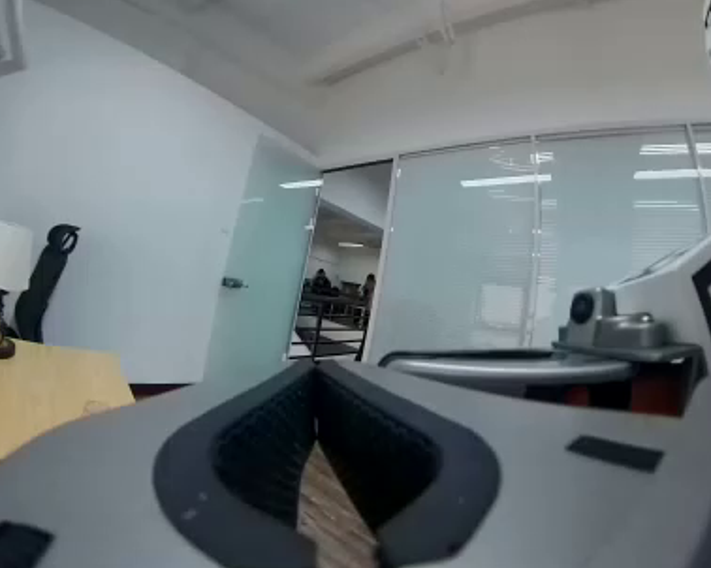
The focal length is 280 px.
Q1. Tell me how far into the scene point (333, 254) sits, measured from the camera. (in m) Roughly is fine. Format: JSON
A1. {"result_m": 3.13}

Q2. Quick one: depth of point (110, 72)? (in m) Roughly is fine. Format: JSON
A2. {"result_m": 1.10}

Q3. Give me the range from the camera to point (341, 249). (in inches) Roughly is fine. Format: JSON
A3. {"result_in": 127}

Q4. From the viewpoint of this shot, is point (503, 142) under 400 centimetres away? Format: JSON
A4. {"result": true}

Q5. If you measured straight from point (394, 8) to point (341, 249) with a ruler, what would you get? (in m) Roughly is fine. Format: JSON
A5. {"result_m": 2.47}

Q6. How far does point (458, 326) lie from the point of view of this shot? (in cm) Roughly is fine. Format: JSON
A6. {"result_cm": 188}

